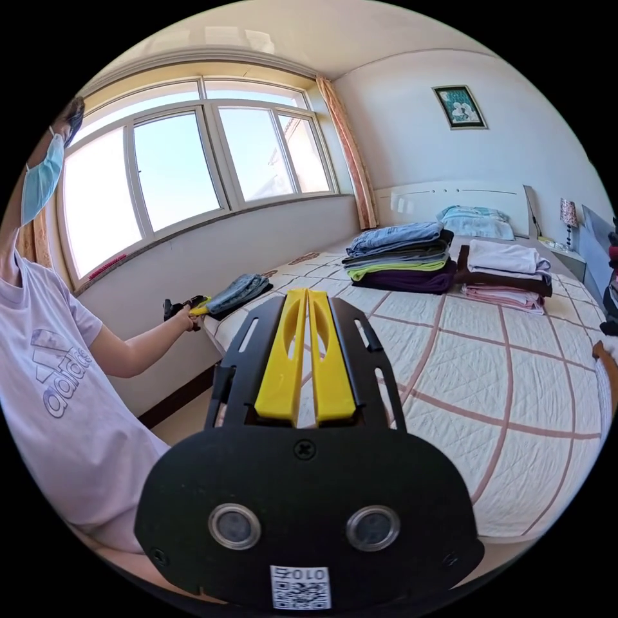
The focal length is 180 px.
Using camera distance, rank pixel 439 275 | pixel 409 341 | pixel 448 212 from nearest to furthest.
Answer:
pixel 409 341
pixel 439 275
pixel 448 212

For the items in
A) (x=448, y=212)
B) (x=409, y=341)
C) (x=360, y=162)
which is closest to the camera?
(x=409, y=341)

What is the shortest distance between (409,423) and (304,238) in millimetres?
1663

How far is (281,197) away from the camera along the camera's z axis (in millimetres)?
1581

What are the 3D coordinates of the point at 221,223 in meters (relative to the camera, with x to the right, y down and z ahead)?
(-0.650, -0.680, 1.145)

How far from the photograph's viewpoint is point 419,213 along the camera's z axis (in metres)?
1.757

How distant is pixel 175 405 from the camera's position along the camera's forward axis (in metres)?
1.182

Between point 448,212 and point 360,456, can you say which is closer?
point 360,456

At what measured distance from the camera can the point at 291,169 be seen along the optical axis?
1564mm

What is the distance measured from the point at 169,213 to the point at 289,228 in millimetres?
1040

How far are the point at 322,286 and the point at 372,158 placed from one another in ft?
7.353

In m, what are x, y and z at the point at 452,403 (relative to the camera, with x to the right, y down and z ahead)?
(0.241, 0.149, 0.225)

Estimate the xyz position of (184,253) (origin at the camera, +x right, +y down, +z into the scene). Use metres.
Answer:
(-0.863, -0.430, 1.027)

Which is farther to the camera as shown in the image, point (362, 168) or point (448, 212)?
point (362, 168)

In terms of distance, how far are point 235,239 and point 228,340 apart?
2.957ft

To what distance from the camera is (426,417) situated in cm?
22.7

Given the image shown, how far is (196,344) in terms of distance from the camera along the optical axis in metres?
1.251

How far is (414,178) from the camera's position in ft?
5.160

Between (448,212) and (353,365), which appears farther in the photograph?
(448,212)

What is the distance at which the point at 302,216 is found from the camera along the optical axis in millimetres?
1563

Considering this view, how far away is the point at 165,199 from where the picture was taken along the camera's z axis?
97.3 centimetres

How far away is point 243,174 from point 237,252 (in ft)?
2.708

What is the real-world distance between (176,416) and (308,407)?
1.538m
